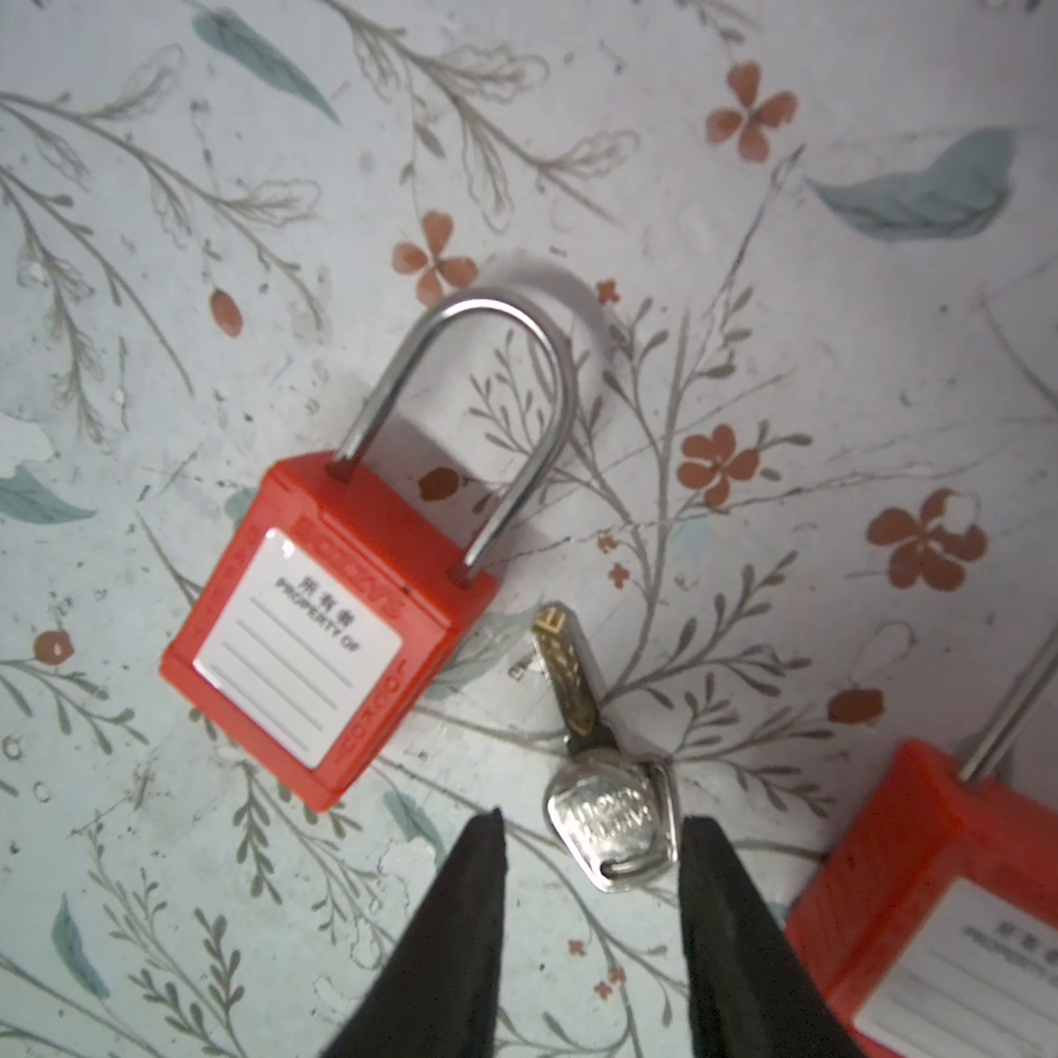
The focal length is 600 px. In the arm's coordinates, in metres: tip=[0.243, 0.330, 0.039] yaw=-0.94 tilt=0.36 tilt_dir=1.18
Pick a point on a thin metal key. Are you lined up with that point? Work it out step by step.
Thin metal key: at (614, 813)
Going straight down, the gripper lands at: (608, 774)
Gap right in the image ≈ 0.001 m
Gap up in the image ≈ -0.008 m
Image right, in the arm's axes = (cos(yaw), sin(yaw)) = (cos(-0.94), sin(-0.94)) = (0.590, -0.808)
Image up, in the arm's axes = (-sin(yaw), cos(yaw)) = (0.808, 0.590)
Move = gap right · image right + gap up · image up = 0.001 · (0.590, -0.808) + (-0.008) · (0.808, 0.590) = (-0.006, -0.006) m
Goal = tip + move = (0.243, 0.330) + (-0.006, -0.006) = (0.237, 0.324) m
Length of the move = √((-0.006)² + (-0.006)²) = 0.008 m
Lined up (within 0.02 m)? 0.008 < 0.02, so yes
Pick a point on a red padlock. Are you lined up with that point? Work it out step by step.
Red padlock: at (979, 938)
Going straight down, the gripper lands at: (608, 774)
Gap right in the image ≈ 0.059 m
Gap up in the image ≈ -0.008 m
Image right, in the arm's axes = (cos(yaw), sin(yaw)) = (cos(-0.94), sin(-0.94)) = (0.590, -0.808)
Image up, in the arm's axes = (-sin(yaw), cos(yaw)) = (0.808, 0.590)
Move = gap right · image right + gap up · image up = 0.059 · (0.590, -0.808) + (-0.008) · (0.808, 0.590) = (0.028, -0.052) m
Goal = tip + move = (0.243, 0.330) + (0.028, -0.052) = (0.271, 0.278) m
Length of the move = √(0.028² + (-0.052)²) = 0.059 m
Lined up (within 0.02 m)? 0.059 ≥ 0.02, so no
